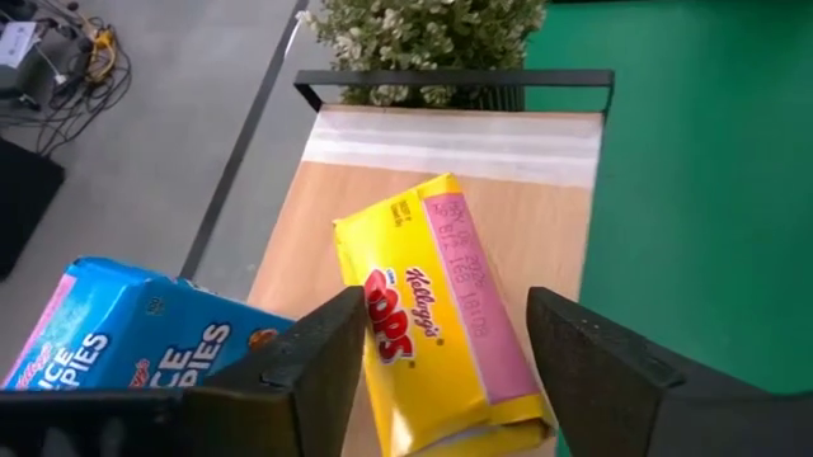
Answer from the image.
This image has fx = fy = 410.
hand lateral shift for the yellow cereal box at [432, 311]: Left: 0.5 centimetres.
